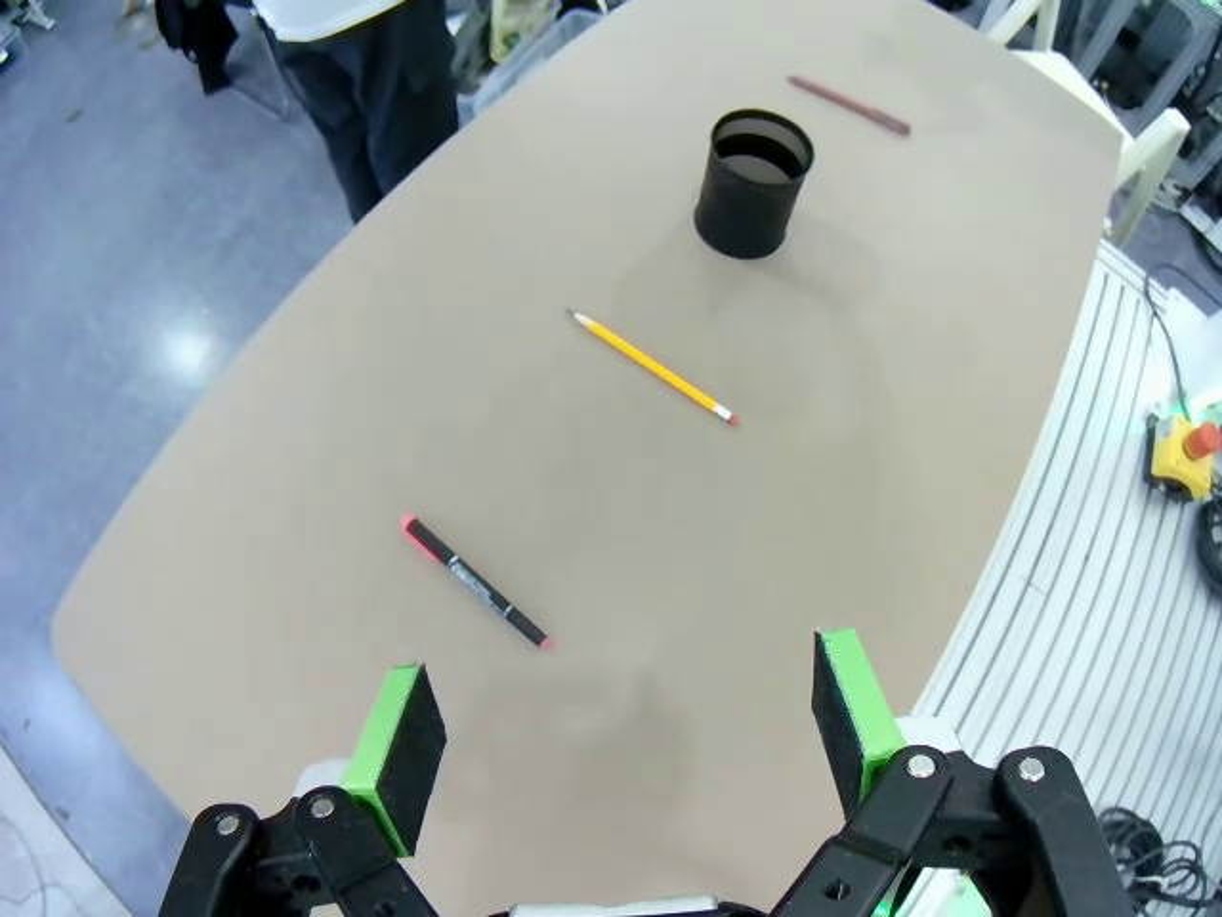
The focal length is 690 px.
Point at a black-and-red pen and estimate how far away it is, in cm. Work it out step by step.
Position in the image: (476, 585)
Edge pixels: (403, 520), (546, 644)
Size in pixels = √((546 − 403)² + (644 − 520)²) = 189 px
Real size ≈ 13.5 cm
Distance from the camera = focal length × real size / size in pixels = 690 × 13.5 / 189 = 49.3 cm
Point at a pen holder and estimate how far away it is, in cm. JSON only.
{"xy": [757, 186], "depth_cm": 47.9}
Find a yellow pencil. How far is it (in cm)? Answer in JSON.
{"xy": [653, 365], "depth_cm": 53.0}
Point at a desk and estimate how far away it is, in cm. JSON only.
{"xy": [898, 438], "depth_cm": 52.1}
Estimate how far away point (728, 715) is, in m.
0.46
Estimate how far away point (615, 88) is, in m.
0.63
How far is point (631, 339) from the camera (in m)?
0.54
